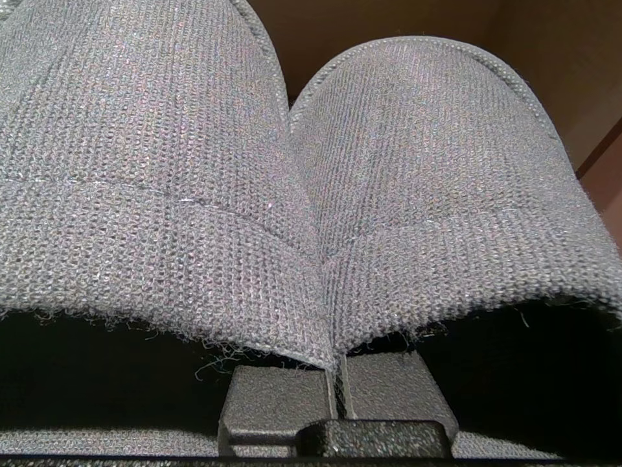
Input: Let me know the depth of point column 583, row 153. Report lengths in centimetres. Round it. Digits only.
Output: 71
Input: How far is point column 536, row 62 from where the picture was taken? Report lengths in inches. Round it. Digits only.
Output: 34
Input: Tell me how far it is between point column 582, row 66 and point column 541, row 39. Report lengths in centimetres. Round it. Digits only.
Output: 16
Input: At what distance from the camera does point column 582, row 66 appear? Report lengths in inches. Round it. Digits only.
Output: 29
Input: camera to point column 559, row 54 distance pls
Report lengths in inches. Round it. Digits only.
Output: 31
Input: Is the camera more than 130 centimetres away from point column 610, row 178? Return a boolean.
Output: false
